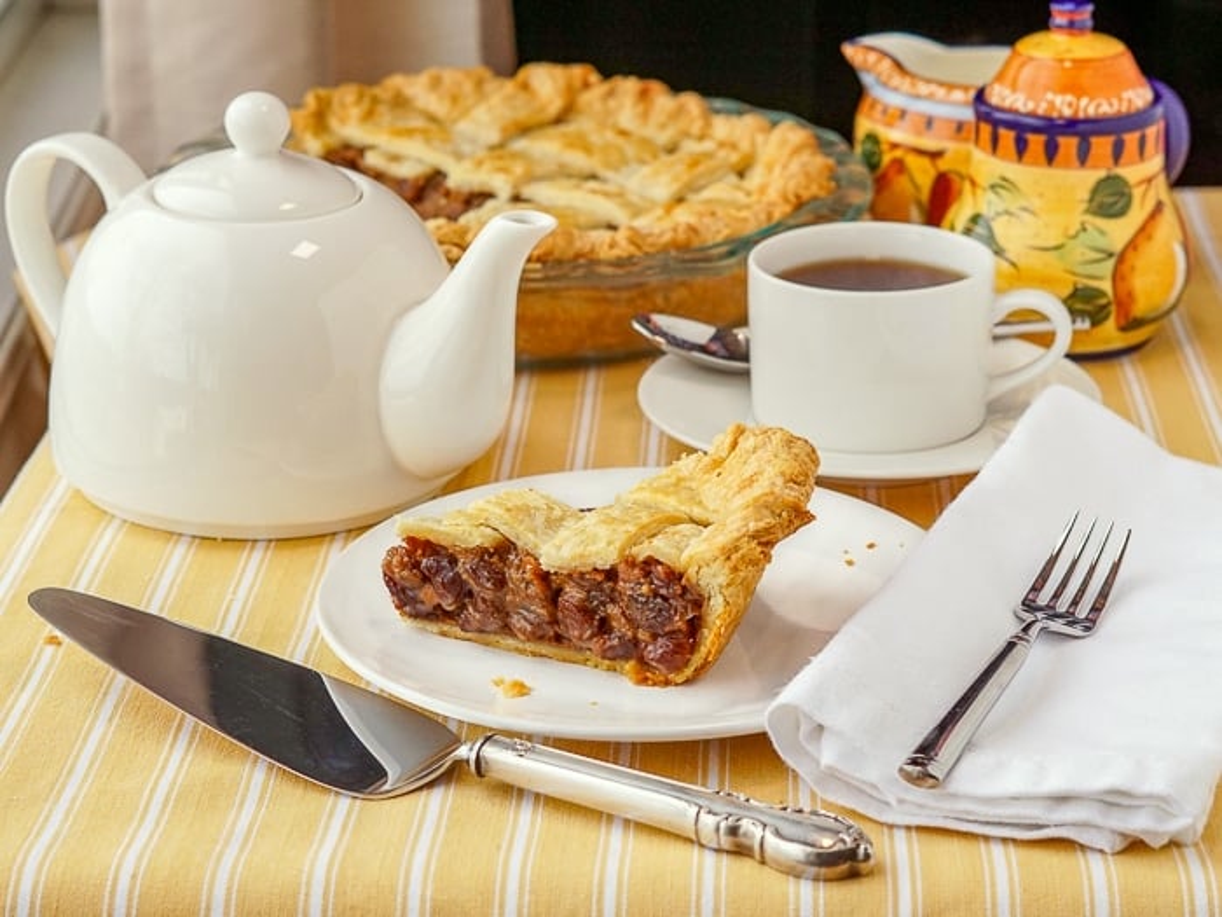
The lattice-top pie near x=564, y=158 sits 1.12 m from the camera.
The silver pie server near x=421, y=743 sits 0.70 m from the camera.
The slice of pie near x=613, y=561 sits 0.73 m from the camera.
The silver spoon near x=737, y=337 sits 0.93 m from the camera.
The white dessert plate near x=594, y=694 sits 0.72 m from the camera.
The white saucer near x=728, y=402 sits 0.90 m from the camera.
